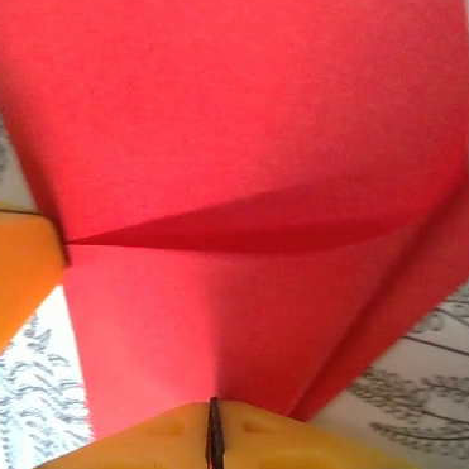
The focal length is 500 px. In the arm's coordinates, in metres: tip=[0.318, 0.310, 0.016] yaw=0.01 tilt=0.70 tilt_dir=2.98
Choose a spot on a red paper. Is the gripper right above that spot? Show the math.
Red paper: at (237, 109)
Where the gripper would land: (227, 411)
Offset right in the image ≈ 0.004 m
Offset up in the image ≈ 0.057 m
Image right, in the arm's axes = (cos(yaw), sin(yaw)) = (cos(0.01), sin(0.01)) = (1.000, 0.010)
Image up, in the arm's axes = (-sin(yaw), cos(yaw)) = (-0.010, 1.000)
Move = offset right × image right + offset up × image up = 0.004 × (1.000, 0.010) + 0.057 × (-0.010, 1.000) = (0.003, 0.057) m
Target = tip + move = (0.318, 0.310) + (0.003, 0.057) = (0.321, 0.367) m
Distance to move = √(0.003² + 0.057²) = 0.057 m
Lined up (within 0.02 m)? 0.057 ≥ 0.02, so no
